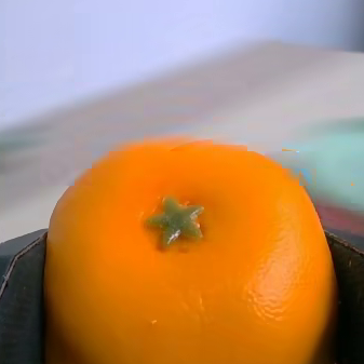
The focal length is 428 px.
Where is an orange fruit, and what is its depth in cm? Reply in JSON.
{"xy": [187, 301], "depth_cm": 7.2}
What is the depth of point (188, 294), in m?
0.072
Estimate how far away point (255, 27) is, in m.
0.782
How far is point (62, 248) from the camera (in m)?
0.083
